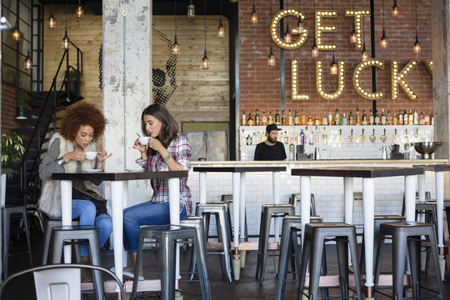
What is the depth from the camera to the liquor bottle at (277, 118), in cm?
893.8
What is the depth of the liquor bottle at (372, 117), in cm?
904.7
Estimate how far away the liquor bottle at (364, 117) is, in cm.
909.8
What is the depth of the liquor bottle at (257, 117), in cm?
893.0
